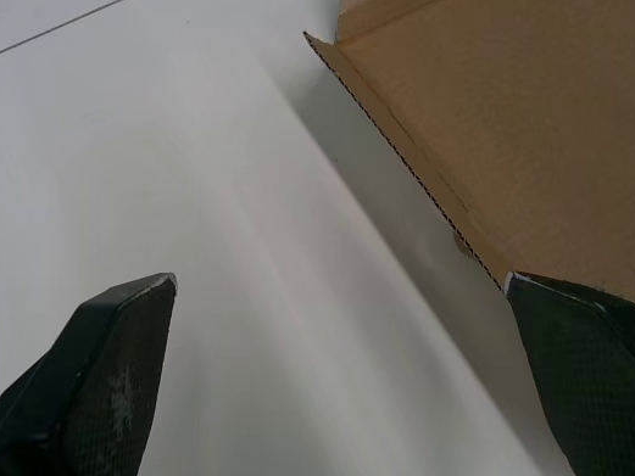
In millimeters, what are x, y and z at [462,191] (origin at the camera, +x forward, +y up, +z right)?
(178, 17, 53)

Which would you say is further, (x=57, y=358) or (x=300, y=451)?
(x=300, y=451)

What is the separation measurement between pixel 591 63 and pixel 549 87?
22mm

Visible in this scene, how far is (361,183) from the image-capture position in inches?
8.14

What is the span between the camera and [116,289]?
84 mm

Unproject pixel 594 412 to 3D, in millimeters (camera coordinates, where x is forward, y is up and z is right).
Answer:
(73, -26, 42)

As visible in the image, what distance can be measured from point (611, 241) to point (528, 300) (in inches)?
3.77

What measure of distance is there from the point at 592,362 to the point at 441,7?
0.193 metres

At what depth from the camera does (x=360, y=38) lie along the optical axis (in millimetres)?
218

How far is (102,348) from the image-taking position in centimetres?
6.4

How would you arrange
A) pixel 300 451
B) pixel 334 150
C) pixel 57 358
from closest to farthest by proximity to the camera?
pixel 57 358 < pixel 300 451 < pixel 334 150

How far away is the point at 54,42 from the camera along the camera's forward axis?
256 millimetres

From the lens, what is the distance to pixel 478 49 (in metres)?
0.209

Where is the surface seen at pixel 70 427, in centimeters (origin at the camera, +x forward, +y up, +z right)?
(5.6, -2.3, -3.0)

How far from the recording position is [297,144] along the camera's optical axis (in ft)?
0.713

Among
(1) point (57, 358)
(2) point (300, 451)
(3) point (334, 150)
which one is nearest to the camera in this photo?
(1) point (57, 358)

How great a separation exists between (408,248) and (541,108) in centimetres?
7.7

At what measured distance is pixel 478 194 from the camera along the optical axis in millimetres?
177

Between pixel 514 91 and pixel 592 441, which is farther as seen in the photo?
pixel 514 91

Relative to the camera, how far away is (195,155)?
8.50 inches

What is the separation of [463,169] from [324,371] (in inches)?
3.56

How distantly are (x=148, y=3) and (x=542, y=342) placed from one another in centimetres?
26.6

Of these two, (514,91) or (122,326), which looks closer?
(122,326)
